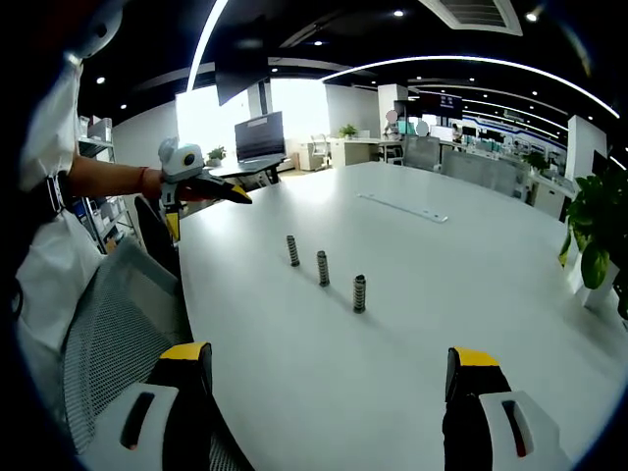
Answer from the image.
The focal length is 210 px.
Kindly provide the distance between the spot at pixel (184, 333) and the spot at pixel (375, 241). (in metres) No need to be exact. Best guess: 0.40 m.
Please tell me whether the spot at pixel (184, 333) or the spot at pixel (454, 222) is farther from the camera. The spot at pixel (454, 222), I'd say.
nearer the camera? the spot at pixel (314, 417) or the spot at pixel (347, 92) The spot at pixel (314, 417) is closest.
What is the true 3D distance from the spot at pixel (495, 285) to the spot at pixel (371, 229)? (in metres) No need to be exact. I get 0.30 m.
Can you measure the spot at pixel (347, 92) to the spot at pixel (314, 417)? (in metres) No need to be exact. Somewhere around 6.24 m.
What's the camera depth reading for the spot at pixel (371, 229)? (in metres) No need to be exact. The spot at pixel (371, 229) sits about 0.47 m away.
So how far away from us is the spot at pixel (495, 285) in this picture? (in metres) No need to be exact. About 0.27 m.
